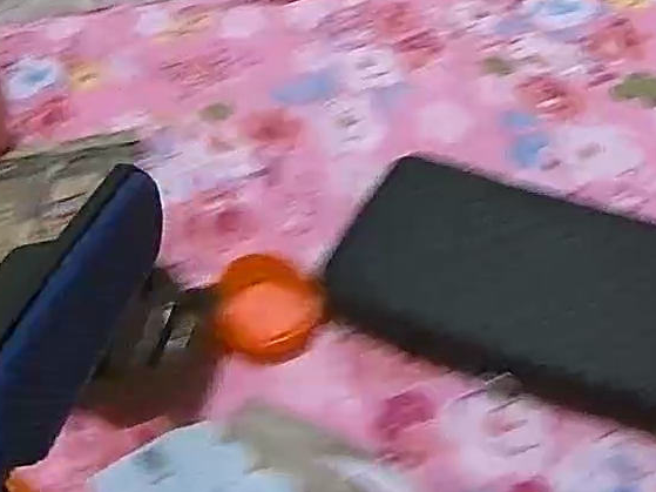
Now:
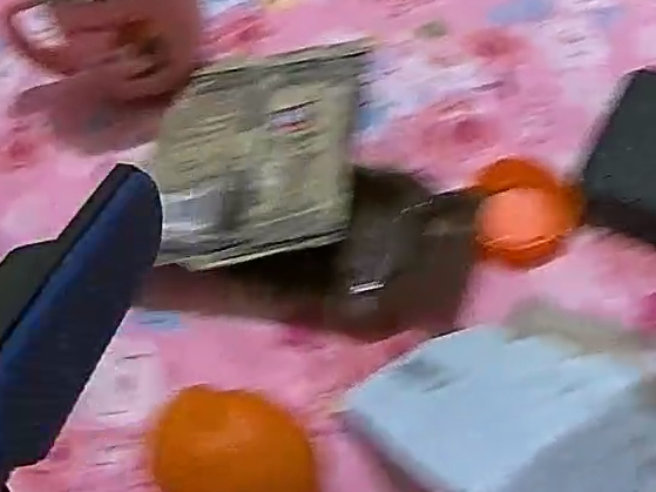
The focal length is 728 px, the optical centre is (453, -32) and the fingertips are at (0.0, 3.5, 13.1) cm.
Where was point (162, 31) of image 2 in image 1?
out of view
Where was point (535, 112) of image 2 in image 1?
[301, 200]
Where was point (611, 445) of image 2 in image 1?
out of view
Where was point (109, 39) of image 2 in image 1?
out of view
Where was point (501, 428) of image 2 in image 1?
out of view
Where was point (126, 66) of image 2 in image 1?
out of view
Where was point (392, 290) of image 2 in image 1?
[140, 381]
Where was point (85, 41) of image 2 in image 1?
out of view
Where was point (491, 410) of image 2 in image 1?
out of view
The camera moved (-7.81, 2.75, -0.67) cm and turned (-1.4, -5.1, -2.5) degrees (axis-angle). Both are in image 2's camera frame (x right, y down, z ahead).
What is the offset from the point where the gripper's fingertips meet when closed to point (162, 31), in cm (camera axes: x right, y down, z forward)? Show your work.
Match in image 1: out of view, so can't triangulate
Depth: about 30.3 cm
Right of the camera: about -12.8 cm
Down from the camera: about 2.8 cm
From the fingertips = (right, down, depth) - fingertips = (-12.8, 2.8, 30.3) - (0.0, 3.5, 13.1) = (-12.8, -0.7, 17.2) cm
Would the fingertips close on that exact spot? no
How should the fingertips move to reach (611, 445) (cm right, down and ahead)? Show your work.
Match in image 1: out of view, so can't triangulate
Depth: about 14.8 cm
Right of the camera: about 3.9 cm
Down from the camera: about 11.8 cm
From the fingertips = (right, down, depth) - fingertips = (3.9, 11.8, 14.8) - (0.0, 3.5, 13.1) = (3.9, 8.3, 1.7) cm
Would the fingertips close on that exact spot? no
